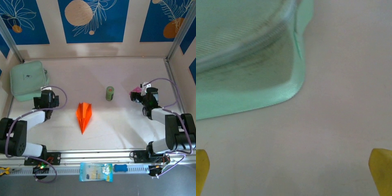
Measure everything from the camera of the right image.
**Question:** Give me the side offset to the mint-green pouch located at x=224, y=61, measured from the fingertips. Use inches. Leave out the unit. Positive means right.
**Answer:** -1.9

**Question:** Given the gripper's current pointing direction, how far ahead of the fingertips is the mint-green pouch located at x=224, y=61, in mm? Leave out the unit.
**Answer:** 51

